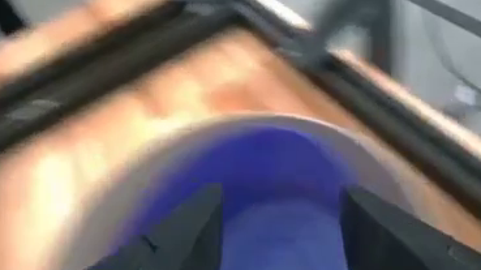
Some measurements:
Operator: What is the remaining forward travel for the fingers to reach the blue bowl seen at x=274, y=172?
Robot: Around 0.076 m
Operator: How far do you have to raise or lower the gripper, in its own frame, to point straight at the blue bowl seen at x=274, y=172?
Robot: Down 0.031 m
